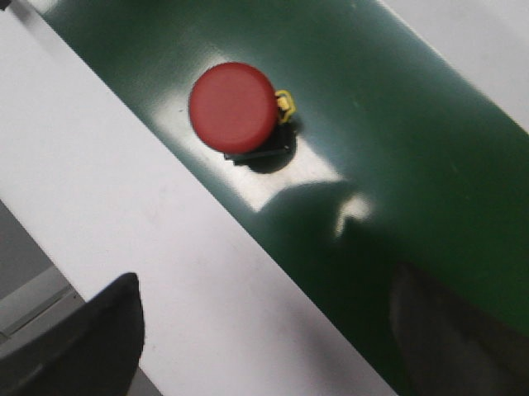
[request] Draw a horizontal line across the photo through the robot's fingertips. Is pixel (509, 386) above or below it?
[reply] Pixel (509, 386) appears below the robot's fingertips in the photo.
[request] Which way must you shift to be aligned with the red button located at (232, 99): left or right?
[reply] That's left.
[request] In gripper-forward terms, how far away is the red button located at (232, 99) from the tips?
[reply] 5.1 centimeters along the approach axis.
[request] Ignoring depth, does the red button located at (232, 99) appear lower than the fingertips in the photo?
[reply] No.
